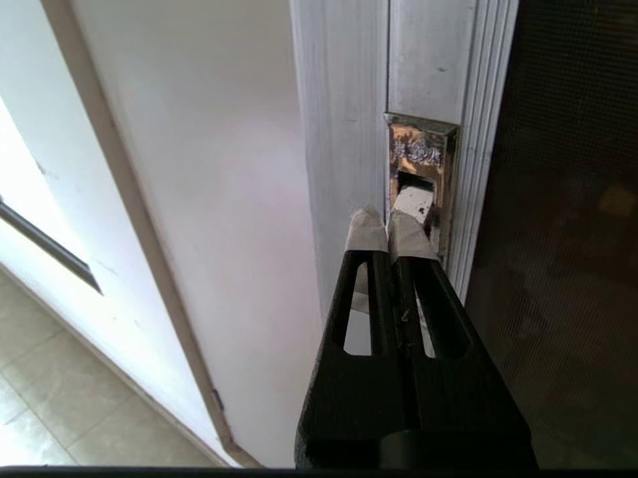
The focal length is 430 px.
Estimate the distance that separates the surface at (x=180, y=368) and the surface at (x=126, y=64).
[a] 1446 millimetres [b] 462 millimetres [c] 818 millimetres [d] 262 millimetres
c
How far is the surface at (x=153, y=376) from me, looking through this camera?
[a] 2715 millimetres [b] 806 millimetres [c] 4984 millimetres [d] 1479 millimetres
d
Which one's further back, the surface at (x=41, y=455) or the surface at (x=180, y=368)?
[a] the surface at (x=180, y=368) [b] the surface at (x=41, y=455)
b
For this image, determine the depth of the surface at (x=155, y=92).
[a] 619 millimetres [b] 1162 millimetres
a
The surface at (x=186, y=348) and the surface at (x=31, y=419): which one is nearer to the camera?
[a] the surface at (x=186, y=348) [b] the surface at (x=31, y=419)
a
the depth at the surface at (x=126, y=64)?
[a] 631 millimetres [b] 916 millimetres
a
